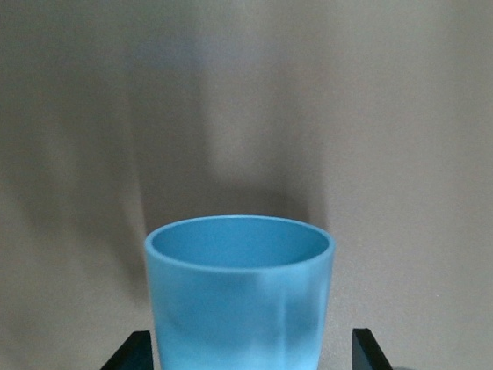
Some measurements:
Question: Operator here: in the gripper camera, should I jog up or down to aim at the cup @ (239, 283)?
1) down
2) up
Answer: 2)

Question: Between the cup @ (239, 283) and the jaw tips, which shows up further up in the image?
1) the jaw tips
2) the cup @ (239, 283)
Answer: 2)

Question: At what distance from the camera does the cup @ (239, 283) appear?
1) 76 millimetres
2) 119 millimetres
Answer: 2)

